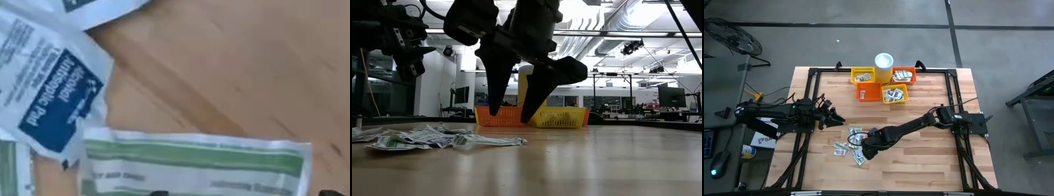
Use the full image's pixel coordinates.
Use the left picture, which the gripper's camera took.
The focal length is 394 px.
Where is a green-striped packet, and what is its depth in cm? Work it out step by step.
Location: (195, 179)
Opposite edges: (82, 164), (306, 191)
Size in pixels = sqrt((306 - 82)**2 + (191 - 164)**2) = 226 px
Real size ~ 8.4 cm
Depth = focal length * real size / size in pixels = 394 * 8.4 / 226 = 14.6 cm
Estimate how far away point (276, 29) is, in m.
0.128
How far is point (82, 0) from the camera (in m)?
0.132
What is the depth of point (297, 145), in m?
0.135
